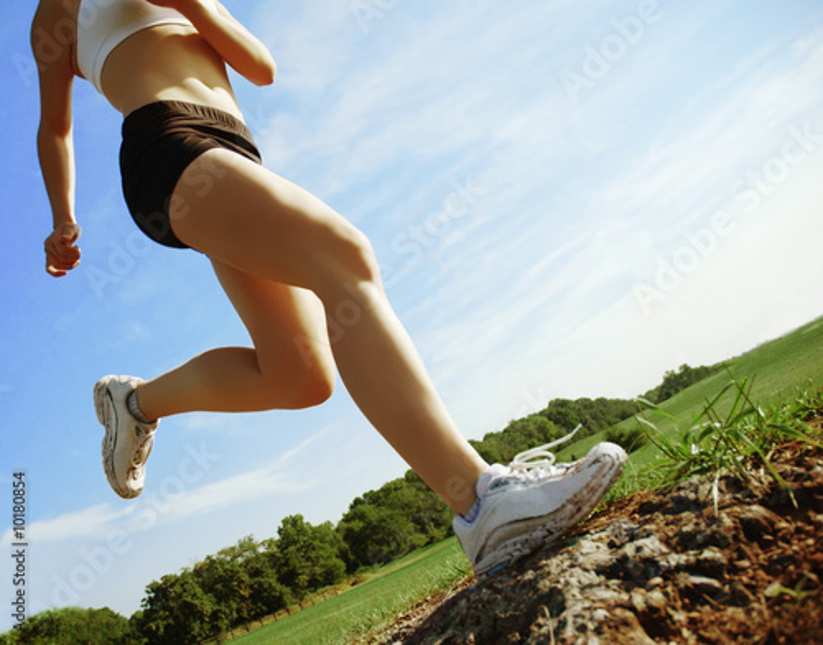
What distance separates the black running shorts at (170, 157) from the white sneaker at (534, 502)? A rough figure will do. The distance is about 3 feet.
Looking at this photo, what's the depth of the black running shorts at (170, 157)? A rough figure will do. 4 feet or so.
